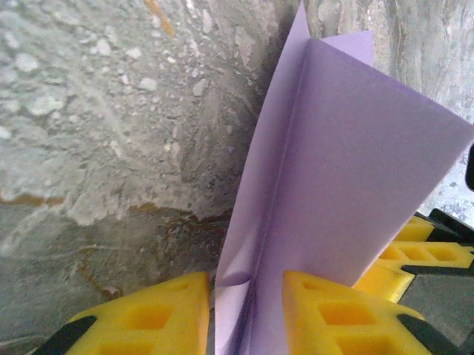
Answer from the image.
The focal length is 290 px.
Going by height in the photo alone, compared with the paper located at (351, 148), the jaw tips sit lower.
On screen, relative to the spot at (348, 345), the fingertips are higher.
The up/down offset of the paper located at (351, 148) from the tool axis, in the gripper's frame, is 4.5 cm up.
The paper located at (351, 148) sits 5.4 cm from the gripper's fingertips.
